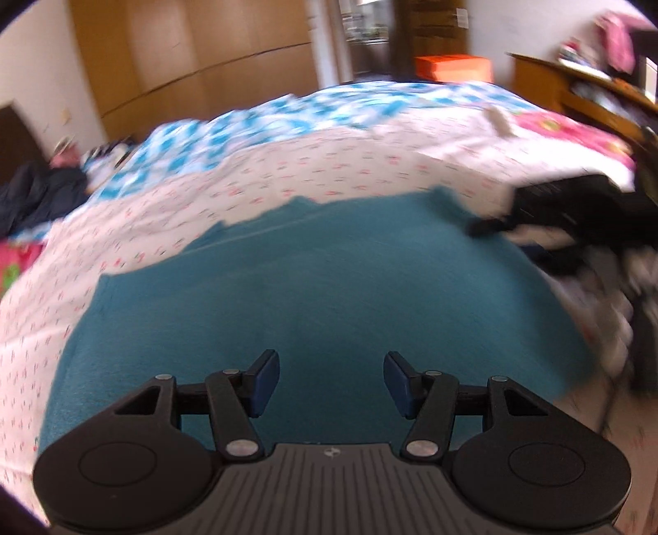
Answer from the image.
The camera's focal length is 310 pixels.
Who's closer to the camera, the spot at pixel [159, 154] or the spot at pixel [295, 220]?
In the comparison between the spot at pixel [159, 154] and the spot at pixel [295, 220], the closer to the camera is the spot at pixel [295, 220].

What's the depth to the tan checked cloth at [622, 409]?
I can't tell, because I don't see any tan checked cloth.

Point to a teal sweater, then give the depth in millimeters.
[329, 296], 248 mm

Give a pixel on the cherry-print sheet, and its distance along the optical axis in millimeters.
[288, 165], 449 mm

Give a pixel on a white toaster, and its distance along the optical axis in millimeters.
I can't find the white toaster in this picture.

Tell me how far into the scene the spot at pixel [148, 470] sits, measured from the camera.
The estimated depth of the spot at pixel [148, 470] from the camera is 46 mm.

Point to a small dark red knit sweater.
I can't answer that: there isn't a small dark red knit sweater in the photo.

